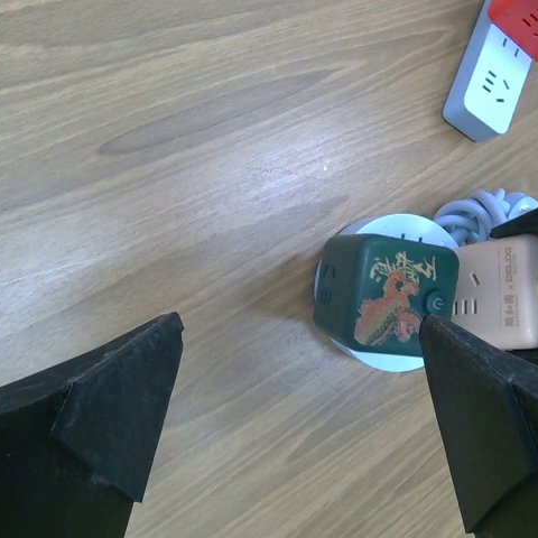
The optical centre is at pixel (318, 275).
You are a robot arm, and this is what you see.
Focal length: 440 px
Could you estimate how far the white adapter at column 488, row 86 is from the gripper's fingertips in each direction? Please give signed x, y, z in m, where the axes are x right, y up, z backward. 0.127, 0.151, -0.162
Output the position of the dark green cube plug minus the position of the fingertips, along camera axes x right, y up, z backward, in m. 0.035, 0.013, -0.056
